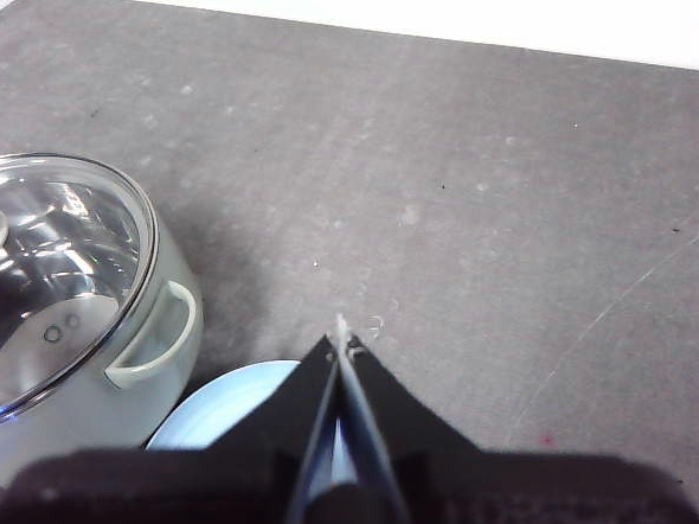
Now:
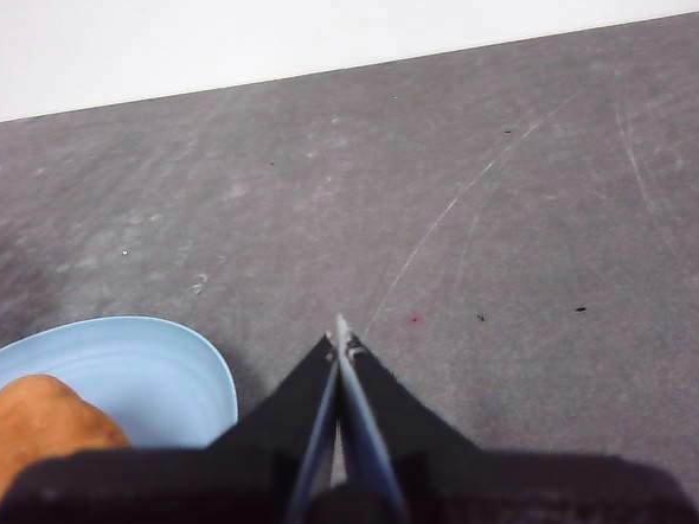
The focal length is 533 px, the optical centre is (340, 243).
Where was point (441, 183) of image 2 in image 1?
[598, 281]
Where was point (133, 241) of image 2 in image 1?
[320, 249]
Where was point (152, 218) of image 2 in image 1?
[335, 225]
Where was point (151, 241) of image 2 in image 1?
[336, 256]
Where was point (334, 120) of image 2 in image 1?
[509, 139]
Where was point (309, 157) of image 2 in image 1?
[480, 190]
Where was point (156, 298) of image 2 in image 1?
hidden
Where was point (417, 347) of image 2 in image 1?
hidden
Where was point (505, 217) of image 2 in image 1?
[646, 352]
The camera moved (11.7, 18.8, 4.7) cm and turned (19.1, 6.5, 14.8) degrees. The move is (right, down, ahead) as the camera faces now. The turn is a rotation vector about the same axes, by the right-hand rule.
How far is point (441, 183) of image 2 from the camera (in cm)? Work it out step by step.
In image 1: (598, 281)
Lens distortion: small
Corrected for the turn = (598, 281) rotated by (-19.1, -6.5, -14.8) degrees = (564, 399)
Parallax in y = 399 - 183 = 216 px
Pixels from centre = 399 - 243 = 156 px
Depth = (focal length * move down - pixels from centre * move ahead) / parallax = (533 * 18.8 - 156 * 4.7) / 216 = (10020.4 - 733.2) / 216 = 9287.2 / 216 = 43.0 cm
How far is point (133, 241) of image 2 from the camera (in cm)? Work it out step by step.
In image 1: (320, 249)
Lens distortion: small
Corrected for the turn = (320, 249) rotated by (-19.1, -6.5, -14.8) degrees = (282, 447)
Parallax in y = 447 - 241 = 206 px
Pixels from centre = 447 - 243 = 204 px
Depth = (focal length * move down - pixels from centre * move ahead) / parallax = (533 * 18.8 - 204 * 4.7) / 206 = (10020.4 - 958.8) / 206 = 9061.6 / 206 = 44.0 cm
